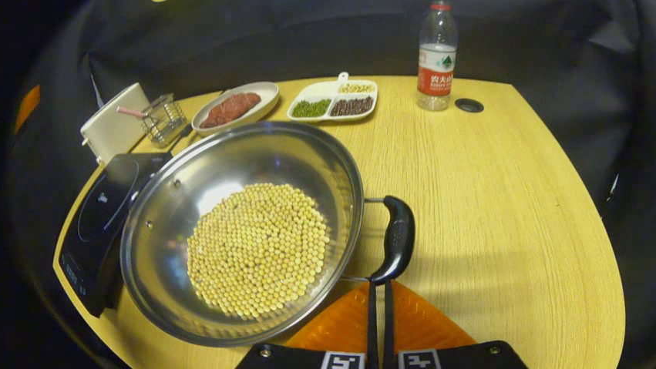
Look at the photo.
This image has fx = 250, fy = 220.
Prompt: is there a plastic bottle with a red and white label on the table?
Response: yes, there's one standing near the back of the table.

Prompt: How far does the spot at 470,219 lie from the point of view of this shot? Report lengths in inches.
Response: 8.6 inches

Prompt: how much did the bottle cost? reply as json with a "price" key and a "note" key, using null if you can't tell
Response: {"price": null, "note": "can't tell the bottle's price from the photo"}

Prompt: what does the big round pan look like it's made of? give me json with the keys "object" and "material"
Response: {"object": "pan", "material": "metal"}

Prompt: Camera distance of the wooden table located at 519,224? Report lengths in inches.
Response: 7.7 inches

Prompt: please estimate depth for the spot at 564,258
Report lengths in inches.
Response: 5.9 inches

